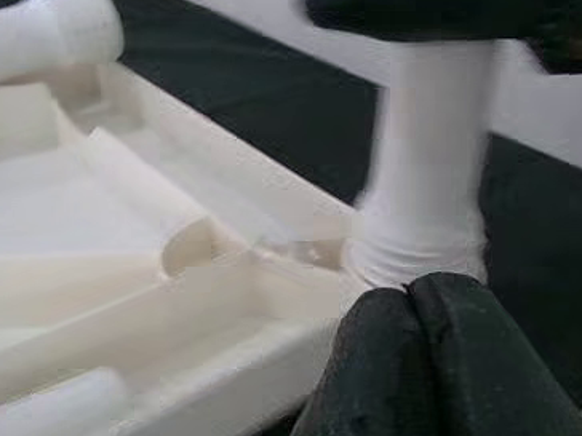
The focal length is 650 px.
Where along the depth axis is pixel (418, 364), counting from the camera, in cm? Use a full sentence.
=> From where the picture was taken, pixel (418, 364) is about 7.2 centimetres away.
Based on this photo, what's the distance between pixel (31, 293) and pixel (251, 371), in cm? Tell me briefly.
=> Straight-line distance, pixel (31, 293) to pixel (251, 371): 10.5 centimetres.
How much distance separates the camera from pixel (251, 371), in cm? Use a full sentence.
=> Along the camera's viewing axis, pixel (251, 371) is 22.5 centimetres out.
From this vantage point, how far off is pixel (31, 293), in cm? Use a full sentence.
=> Pixel (31, 293) has a depth from the camera of 27.4 centimetres.
